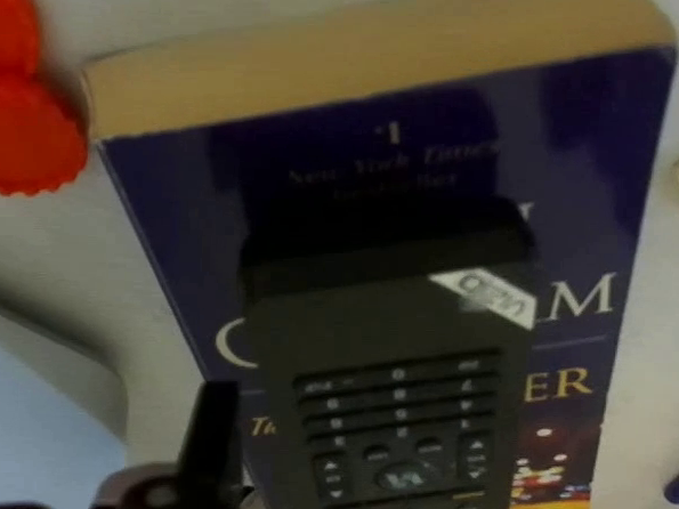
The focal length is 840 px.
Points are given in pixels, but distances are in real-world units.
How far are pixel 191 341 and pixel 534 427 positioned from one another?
105 mm

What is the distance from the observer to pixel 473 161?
0.16 m

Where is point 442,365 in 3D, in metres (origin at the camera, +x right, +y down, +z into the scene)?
(0.020, 0.022, 0.166)

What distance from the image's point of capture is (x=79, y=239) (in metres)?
0.21

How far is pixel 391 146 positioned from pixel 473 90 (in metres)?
0.02

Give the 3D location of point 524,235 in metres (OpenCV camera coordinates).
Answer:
(0.034, -0.003, 0.154)

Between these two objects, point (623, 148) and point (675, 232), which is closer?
point (623, 148)

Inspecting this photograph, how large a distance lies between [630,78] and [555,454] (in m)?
0.14

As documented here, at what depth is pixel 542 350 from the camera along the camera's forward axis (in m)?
0.21

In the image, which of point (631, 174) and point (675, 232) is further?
point (675, 232)

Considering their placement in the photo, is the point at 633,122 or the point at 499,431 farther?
the point at 499,431

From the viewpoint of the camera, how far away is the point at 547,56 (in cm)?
14.9

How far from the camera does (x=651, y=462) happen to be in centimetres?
31.9

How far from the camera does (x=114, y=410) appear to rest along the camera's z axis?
8.83 inches

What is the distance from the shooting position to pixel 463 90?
0.494 feet

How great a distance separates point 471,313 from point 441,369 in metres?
0.02

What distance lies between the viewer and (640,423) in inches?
11.68

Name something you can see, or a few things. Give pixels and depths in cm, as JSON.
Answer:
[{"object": "black remote", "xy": [391, 392], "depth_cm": 17.2}, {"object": "thick navy paperback", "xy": [397, 104], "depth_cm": 15.1}]
